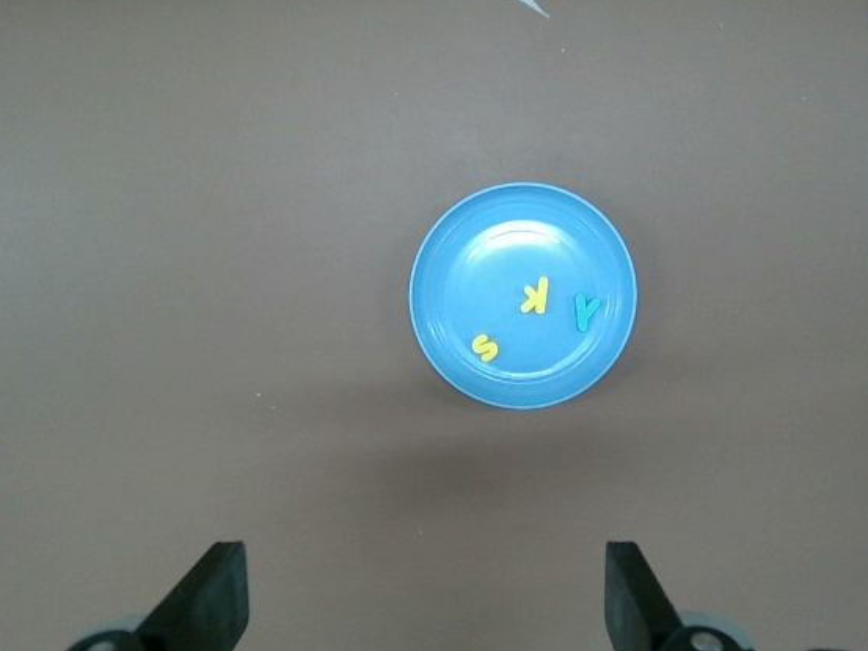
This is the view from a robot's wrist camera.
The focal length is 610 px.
To aim at the blue plate at 521,286, where should the TCP go, across and up or down?

right 59 mm and up 63 mm

How far forward along the gripper's axis does the blue plate at 521,286 sit relative to the gripper's fingertips?

around 387 mm

